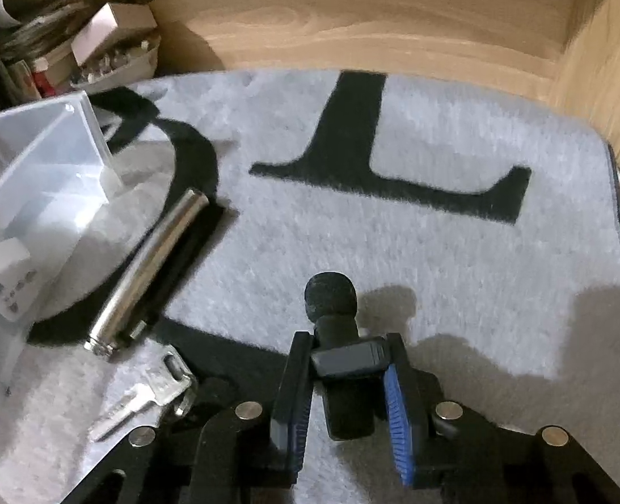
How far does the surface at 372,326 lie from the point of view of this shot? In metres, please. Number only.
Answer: 0.147
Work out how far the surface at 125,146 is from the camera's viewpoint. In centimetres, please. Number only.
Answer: 25.1
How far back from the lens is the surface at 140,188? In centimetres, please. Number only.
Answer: 21.6
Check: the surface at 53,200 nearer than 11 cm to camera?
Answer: no
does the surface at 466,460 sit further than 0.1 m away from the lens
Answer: no
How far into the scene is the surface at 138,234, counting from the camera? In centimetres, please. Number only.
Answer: 19.1
